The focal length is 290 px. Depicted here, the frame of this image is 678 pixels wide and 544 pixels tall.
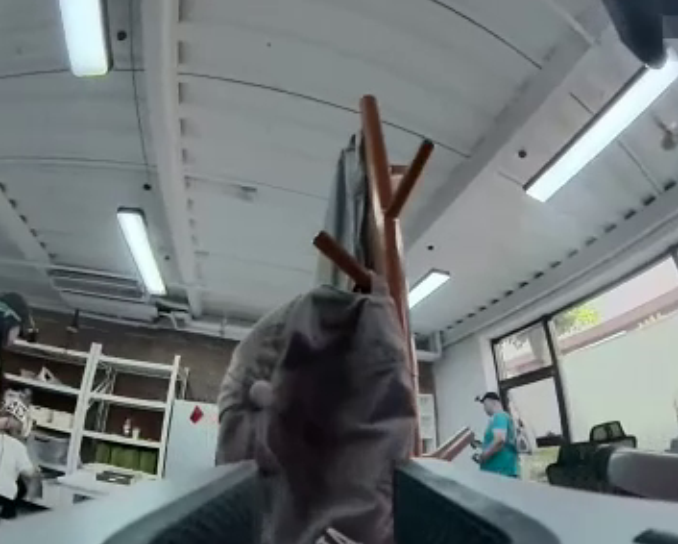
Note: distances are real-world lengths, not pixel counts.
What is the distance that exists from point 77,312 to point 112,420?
1.391m

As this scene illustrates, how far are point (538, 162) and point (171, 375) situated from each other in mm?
3909

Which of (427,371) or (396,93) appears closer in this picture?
(396,93)

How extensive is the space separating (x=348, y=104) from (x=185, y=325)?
3290 millimetres

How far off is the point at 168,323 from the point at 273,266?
6.173 ft

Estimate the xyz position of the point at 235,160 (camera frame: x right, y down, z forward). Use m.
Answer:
(-0.718, -0.800, 1.966)

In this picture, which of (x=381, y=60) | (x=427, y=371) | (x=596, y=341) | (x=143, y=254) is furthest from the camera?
(x=427, y=371)

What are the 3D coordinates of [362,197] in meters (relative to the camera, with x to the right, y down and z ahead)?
(0.033, -0.109, 0.423)

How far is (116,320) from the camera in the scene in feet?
11.188

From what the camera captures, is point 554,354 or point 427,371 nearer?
point 554,354

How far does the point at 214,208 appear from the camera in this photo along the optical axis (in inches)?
92.04

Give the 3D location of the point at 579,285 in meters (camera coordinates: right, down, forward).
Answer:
(2.646, 0.050, 2.700)

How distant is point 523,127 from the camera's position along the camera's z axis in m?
1.496

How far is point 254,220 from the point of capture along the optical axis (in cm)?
247.0

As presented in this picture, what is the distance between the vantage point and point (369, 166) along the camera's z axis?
410mm

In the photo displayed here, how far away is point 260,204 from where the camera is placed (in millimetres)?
2335

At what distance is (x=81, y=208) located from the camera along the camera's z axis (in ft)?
7.098

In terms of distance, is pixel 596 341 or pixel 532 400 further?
pixel 532 400

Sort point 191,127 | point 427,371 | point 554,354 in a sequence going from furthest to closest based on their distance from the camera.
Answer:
1. point 427,371
2. point 554,354
3. point 191,127

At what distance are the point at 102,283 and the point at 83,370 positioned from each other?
1217mm

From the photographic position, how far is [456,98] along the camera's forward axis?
159.2cm

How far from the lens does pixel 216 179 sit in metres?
2.094

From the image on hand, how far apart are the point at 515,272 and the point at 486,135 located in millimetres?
1943
